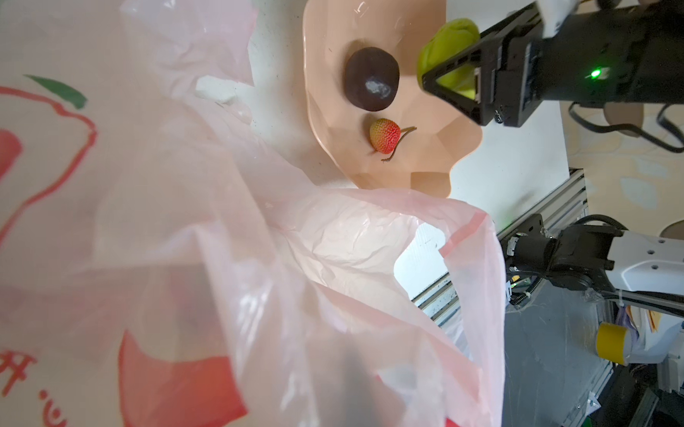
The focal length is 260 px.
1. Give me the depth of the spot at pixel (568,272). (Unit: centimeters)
about 36.7 cm
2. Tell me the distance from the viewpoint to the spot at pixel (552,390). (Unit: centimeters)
about 56.7 cm
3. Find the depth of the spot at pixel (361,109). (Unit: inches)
about 13.2 in
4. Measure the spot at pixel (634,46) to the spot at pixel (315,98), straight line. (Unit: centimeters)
about 26.3 cm
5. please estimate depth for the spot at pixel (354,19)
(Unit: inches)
about 12.2 in
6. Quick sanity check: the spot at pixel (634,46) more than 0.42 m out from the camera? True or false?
false
